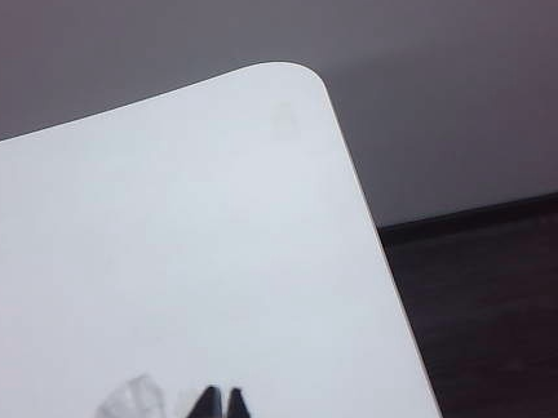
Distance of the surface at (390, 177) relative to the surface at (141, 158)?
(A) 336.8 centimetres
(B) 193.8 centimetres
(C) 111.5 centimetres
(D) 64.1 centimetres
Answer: (D)
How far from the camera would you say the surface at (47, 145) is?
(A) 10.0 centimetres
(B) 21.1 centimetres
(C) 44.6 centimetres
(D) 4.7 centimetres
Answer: (C)
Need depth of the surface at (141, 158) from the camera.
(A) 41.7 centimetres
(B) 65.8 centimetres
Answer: (A)
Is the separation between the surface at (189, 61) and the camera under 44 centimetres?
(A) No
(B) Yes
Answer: (A)
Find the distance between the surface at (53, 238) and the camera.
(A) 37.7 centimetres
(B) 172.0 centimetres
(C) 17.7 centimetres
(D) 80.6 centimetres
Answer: (A)
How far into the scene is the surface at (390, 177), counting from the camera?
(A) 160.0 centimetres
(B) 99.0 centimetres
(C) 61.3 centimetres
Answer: (B)
